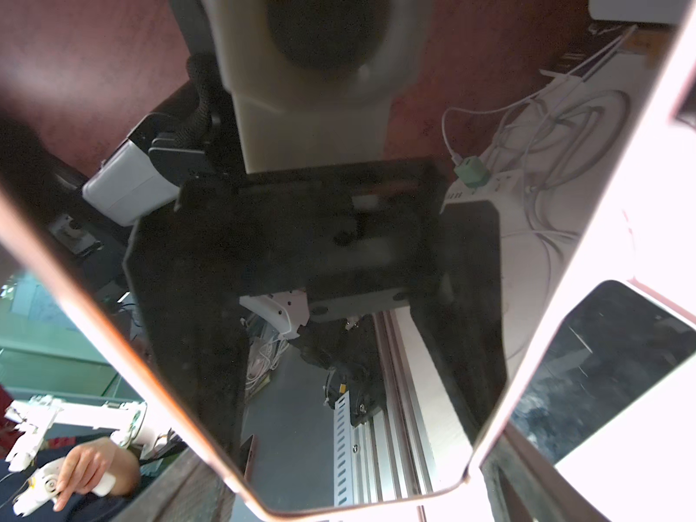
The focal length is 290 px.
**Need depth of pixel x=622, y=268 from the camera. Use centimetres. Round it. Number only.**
25

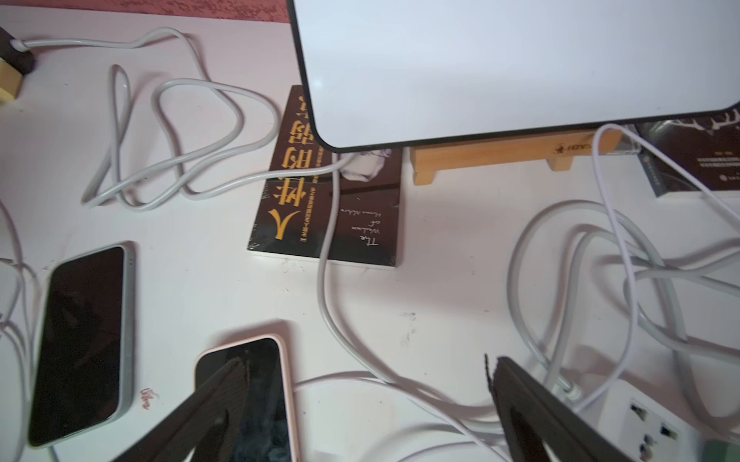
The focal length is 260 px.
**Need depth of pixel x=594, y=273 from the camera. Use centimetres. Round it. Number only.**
25

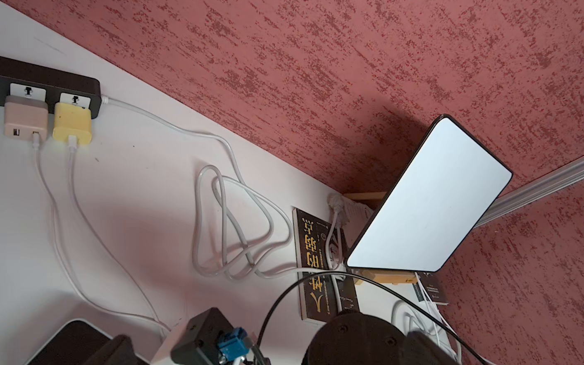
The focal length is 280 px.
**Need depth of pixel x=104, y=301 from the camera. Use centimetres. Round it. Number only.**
30

